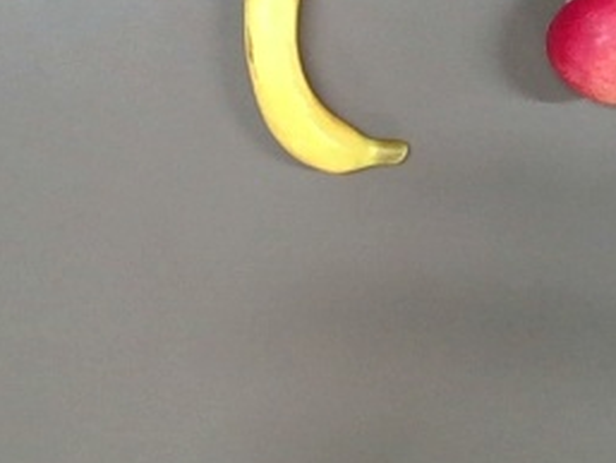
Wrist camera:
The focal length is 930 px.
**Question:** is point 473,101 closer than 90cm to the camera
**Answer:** Yes.

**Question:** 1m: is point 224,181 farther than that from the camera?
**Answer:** No.

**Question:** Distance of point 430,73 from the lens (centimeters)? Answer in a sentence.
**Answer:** The z-distance from the camera to point 430,73 is 64cm.

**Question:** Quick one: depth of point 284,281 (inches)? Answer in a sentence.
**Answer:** In this image, the depth of point 284,281 is roughly 27in.

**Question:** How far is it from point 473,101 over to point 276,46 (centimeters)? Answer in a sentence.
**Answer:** The segment joining point 473,101 and point 276,46 has a length of 15cm.

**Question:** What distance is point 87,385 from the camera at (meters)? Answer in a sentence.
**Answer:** The camera is separated from point 87,385 by 0.69m.

